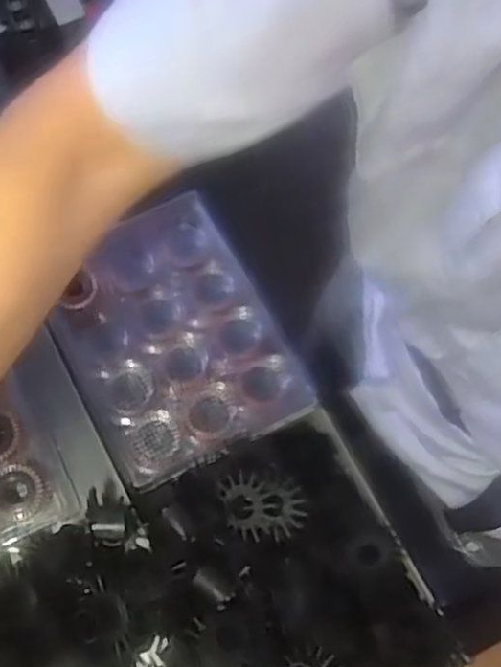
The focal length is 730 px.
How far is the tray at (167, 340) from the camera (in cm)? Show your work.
Edge pixels: (116, 227), (227, 449)
True span ≈ 19.6 cm
Span in pixels = sqrt((227 - 116)^2 + (449 - 227)^2) = 248 px
Depth = focal length * true span / span in pixels = 730 * 19.6 / 248 = 57.7 cm
